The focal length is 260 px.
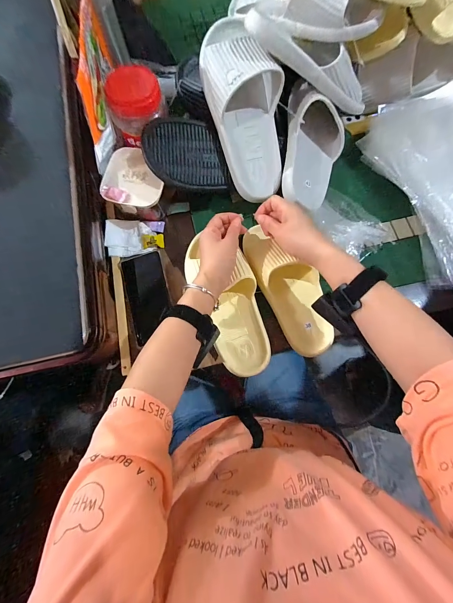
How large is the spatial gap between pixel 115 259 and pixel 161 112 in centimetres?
26.9

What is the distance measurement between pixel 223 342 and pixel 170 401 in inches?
6.00

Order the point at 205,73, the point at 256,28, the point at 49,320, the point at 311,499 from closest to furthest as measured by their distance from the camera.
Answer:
the point at 311,499, the point at 256,28, the point at 205,73, the point at 49,320

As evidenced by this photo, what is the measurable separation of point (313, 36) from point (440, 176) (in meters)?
0.31

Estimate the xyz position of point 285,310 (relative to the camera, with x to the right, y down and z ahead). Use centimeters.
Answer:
(9.6, 1.6, 43.1)

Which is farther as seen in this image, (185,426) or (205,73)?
(185,426)

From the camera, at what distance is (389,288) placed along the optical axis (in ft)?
1.01

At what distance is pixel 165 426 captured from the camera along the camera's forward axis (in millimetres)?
266

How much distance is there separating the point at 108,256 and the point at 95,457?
0.36 metres

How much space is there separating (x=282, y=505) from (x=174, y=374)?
0.17 metres

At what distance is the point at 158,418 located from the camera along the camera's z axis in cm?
25.7

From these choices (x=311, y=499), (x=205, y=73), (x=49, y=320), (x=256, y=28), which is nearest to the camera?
(x=311, y=499)

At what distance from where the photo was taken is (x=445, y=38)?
42.2 centimetres

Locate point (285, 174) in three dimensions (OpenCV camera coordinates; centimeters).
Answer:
(9.8, -21.2, 43.8)

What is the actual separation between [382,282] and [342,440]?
13.09 inches

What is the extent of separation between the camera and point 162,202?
49.6 cm

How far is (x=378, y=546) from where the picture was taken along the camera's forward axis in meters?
0.20

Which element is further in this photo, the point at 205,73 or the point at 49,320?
the point at 49,320

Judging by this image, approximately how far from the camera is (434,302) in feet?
1.50

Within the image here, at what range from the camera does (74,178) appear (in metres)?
0.42

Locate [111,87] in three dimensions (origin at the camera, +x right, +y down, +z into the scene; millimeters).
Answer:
(-179, -332, 407)

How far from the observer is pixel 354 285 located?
31.7 cm
